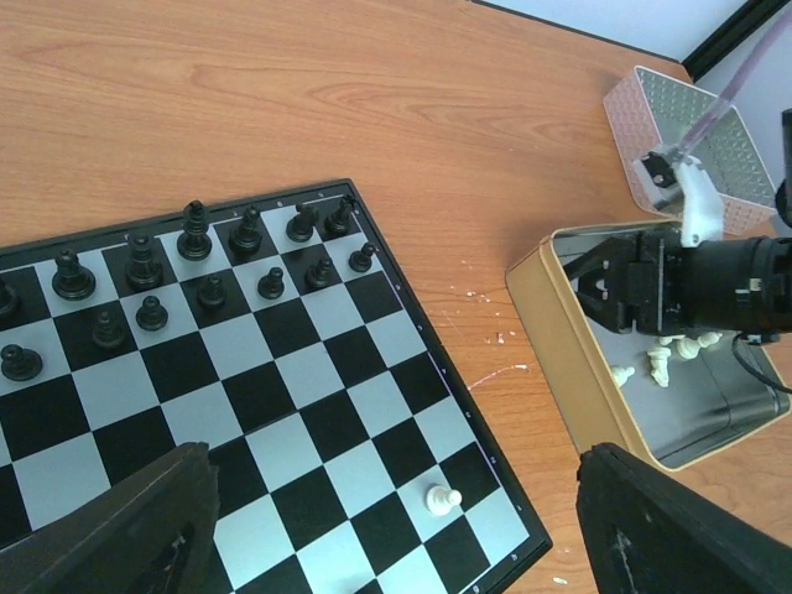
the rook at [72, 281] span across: 19 mm
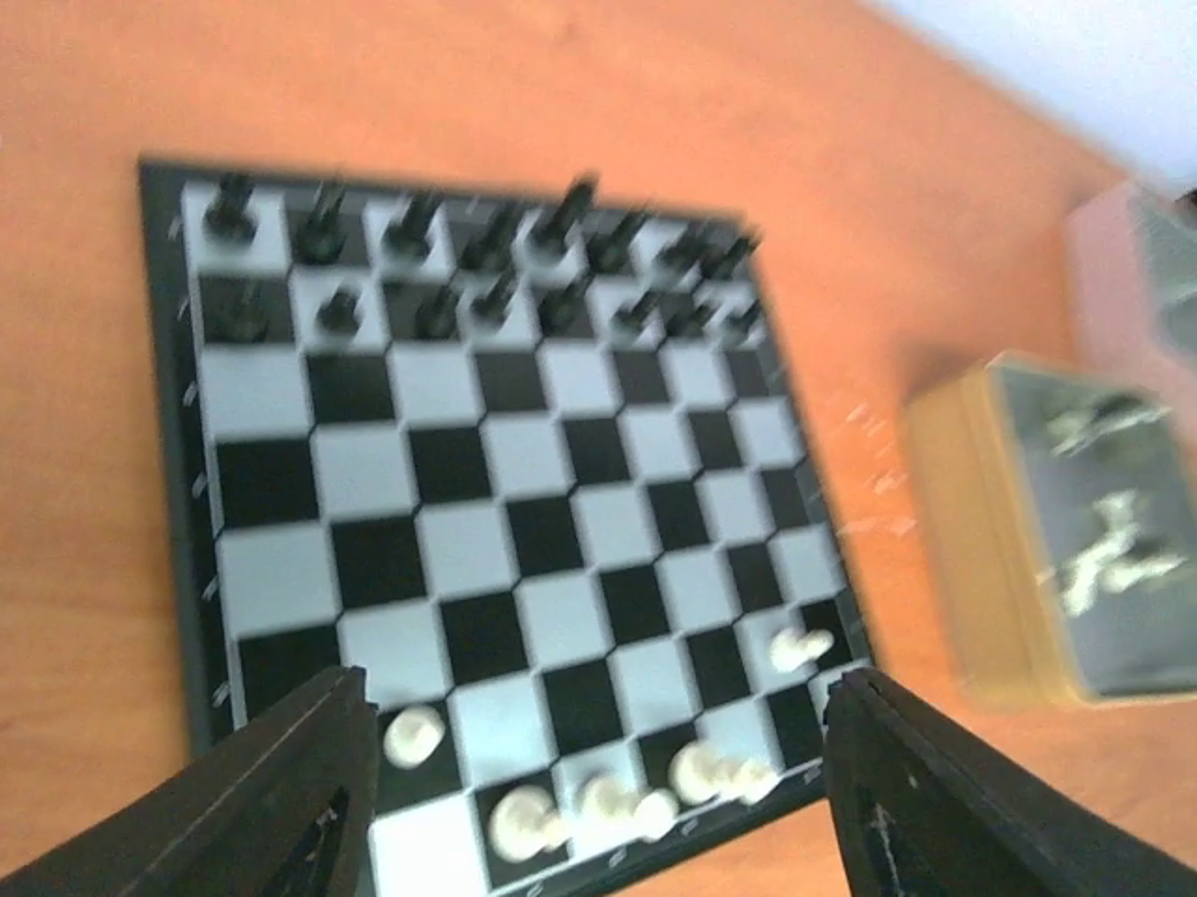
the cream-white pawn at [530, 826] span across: 23 mm
